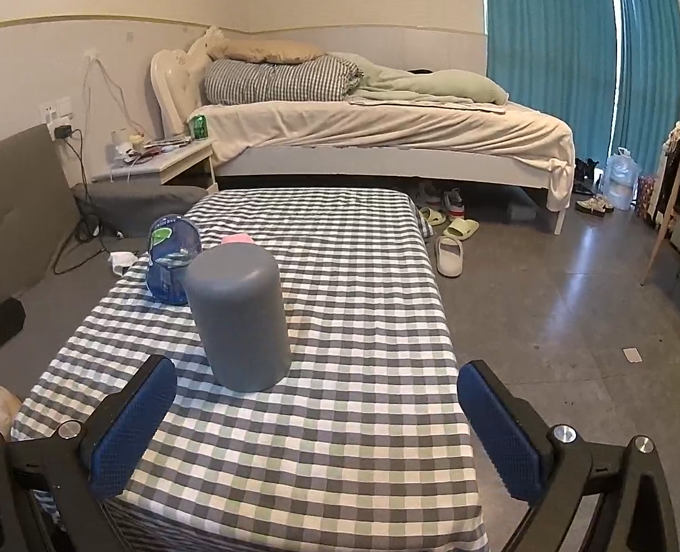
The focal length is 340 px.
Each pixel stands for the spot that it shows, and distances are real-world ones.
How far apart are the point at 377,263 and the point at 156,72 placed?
160.8cm

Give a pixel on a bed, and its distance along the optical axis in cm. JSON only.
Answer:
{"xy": [373, 129], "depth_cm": 143.7}

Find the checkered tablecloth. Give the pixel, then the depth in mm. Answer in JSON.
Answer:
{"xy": [347, 419], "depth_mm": 233}

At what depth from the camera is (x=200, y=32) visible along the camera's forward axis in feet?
5.464

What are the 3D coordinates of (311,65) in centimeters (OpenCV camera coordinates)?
(-14.1, -112.6, 155.1)

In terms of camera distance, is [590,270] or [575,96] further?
[575,96]

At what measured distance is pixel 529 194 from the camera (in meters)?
1.806

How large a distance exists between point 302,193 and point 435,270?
0.843m

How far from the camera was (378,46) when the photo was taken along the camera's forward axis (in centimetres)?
239.0

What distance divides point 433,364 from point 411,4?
3097 mm

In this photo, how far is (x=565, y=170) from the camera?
133.7 cm

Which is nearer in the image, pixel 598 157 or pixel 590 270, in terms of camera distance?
pixel 590 270

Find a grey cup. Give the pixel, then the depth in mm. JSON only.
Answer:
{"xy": [240, 318], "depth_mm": 215}

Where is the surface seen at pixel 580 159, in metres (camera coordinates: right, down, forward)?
(2.477, -1.142, 2.642)

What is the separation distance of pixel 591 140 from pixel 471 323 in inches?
117.36

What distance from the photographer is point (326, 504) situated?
0.176 m

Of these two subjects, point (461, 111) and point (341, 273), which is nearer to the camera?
point (341, 273)

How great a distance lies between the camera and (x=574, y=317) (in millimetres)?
1042

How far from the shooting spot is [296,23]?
233.2 cm

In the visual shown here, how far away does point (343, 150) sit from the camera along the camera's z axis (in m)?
1.479
